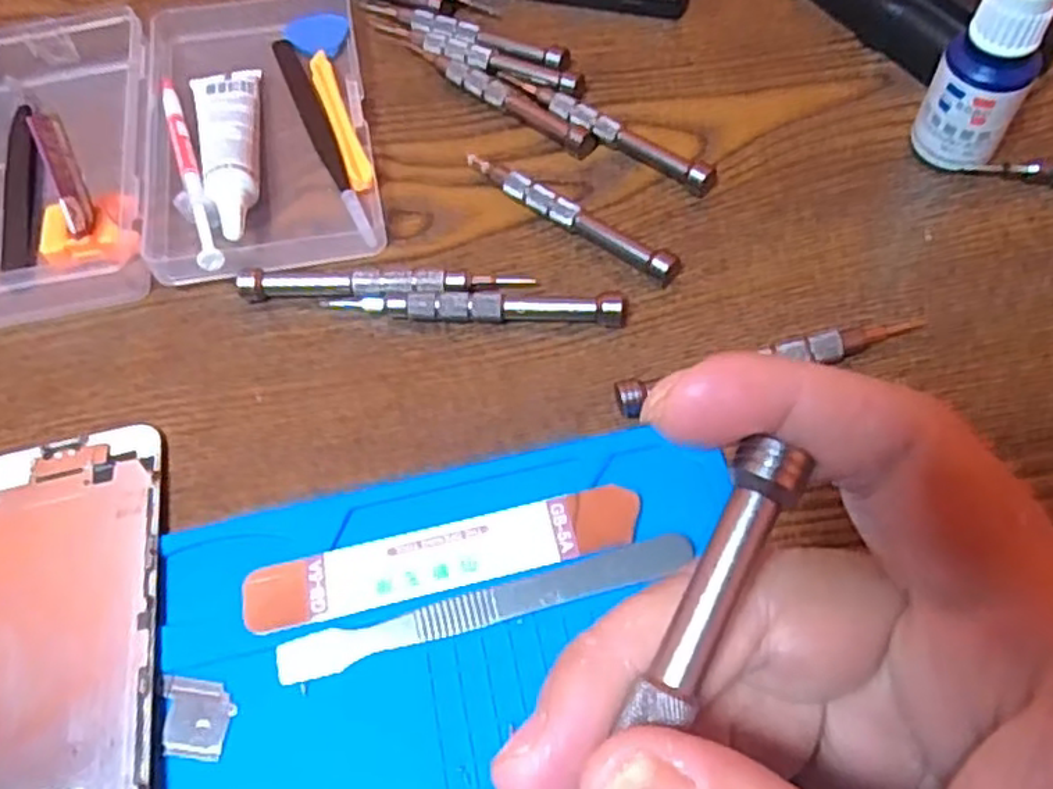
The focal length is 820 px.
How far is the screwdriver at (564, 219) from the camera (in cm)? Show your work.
Edge pixels: (466, 159), (677, 274)
Actual size parallel to the image plane ≈ 8.9 cm
Size in pixels = √((677 − 466)² + (274 − 159)²) = 240 px
Distance = focal length × actual size / size in pixels = 820 × 8.9 / 240 = 30.4 cm
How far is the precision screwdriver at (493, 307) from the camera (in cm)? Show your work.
Edge pixels: (324, 306), (628, 311)
Actual size parallel to the image plane ≈ 10.6 cm
Size in pixels = √((628 − 324)² + (311 − 306)²) = 304 px
Distance = focal length × actual size / size in pixels = 820 × 10.6 / 304 = 28.6 cm
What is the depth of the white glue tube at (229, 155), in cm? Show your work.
Edge pixels: (215, 75), (237, 241)
Actual size parallel to the image plane ≈ 6.6 cm
Size in pixels = √((237 − 215)² + (241 − 75)²) = 167 px
Distance = focal length × actual size / size in pixels = 820 × 6.6 / 167 = 32.4 cm
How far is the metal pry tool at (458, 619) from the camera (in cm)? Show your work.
Edge pixels: (276, 669), (693, 545)
Actual size parallel to the image plane ≈ 12.6 cm
Size in pixels = √((693 − 276)² + (669 − 545)²) = 435 px
Distance = focal length × actual size / size in pixels = 820 × 12.6 / 435 = 23.8 cm
